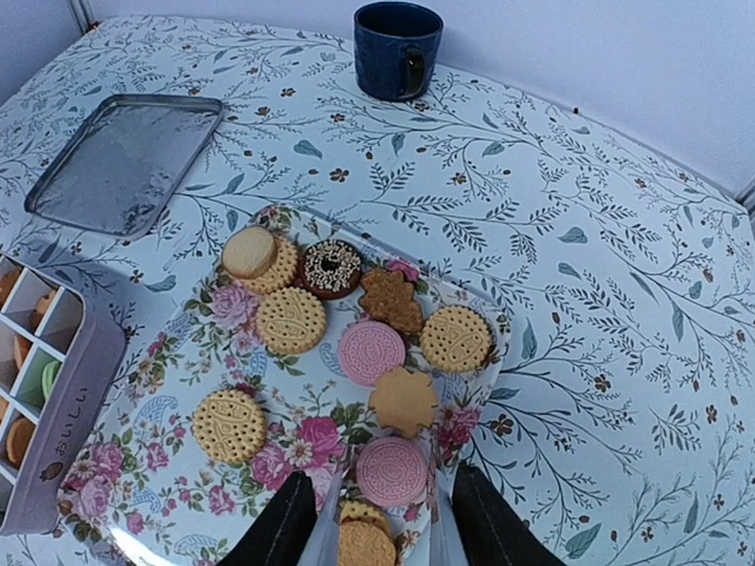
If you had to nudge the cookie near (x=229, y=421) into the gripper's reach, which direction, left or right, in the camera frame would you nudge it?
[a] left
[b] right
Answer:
b
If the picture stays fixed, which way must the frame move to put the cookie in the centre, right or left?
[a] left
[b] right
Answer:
a
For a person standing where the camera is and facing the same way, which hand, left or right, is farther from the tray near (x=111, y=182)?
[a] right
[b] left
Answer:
a
